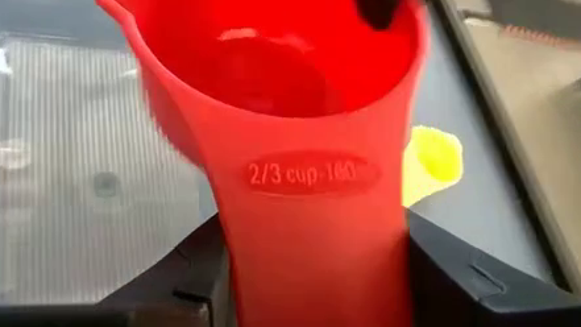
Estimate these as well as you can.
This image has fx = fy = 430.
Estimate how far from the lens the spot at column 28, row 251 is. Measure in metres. approx. 0.226 m
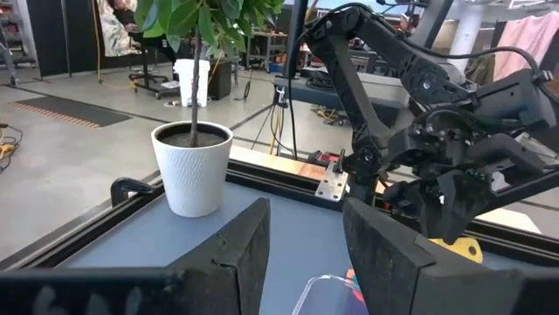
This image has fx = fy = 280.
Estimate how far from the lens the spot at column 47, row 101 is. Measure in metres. approx. 3.587 m
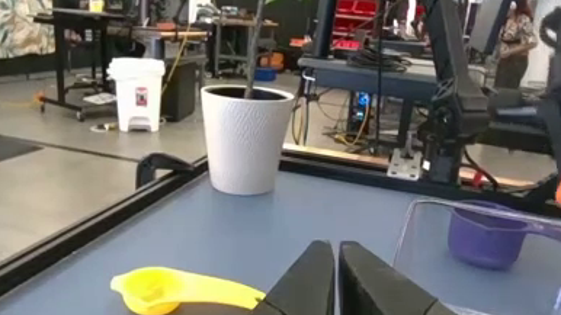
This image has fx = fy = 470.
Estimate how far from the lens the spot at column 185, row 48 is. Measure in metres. approx. 5.047 m
